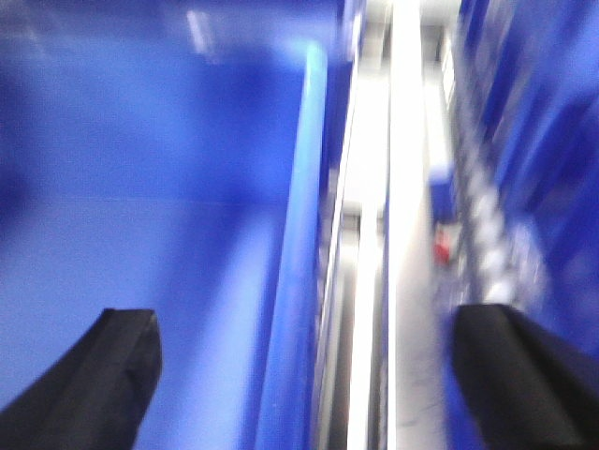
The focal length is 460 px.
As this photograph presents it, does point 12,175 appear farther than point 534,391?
Yes

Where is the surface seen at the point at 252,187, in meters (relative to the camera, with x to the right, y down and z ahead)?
(-0.045, -0.021, 0.440)

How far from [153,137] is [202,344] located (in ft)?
0.591

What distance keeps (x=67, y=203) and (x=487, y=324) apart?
44.8 cm

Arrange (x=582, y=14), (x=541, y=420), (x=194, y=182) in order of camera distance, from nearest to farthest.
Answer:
(x=541, y=420) → (x=582, y=14) → (x=194, y=182)

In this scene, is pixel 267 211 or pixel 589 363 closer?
pixel 589 363

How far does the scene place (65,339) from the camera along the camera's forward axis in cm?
36.9

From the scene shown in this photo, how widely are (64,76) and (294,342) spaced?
1.036 ft

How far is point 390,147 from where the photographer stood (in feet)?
1.629

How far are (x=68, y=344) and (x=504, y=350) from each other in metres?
0.363

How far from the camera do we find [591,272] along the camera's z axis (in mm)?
341

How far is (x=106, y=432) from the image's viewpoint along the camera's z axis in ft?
0.268

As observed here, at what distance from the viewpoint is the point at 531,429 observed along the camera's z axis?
0.078 m

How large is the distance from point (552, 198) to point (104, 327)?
1.332 feet

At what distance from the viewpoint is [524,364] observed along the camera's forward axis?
88mm

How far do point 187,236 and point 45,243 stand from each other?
13.2 centimetres

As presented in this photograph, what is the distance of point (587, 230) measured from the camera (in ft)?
1.146

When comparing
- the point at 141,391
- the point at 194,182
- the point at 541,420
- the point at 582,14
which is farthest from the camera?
the point at 194,182

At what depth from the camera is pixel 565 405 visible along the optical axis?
0.250 feet

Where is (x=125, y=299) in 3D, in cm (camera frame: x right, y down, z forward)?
(-14.7, 7.7, 39.4)

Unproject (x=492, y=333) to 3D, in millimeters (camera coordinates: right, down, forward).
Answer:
(40, 26, 97)

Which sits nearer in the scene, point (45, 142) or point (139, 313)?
point (139, 313)

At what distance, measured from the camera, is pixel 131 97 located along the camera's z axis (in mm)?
381
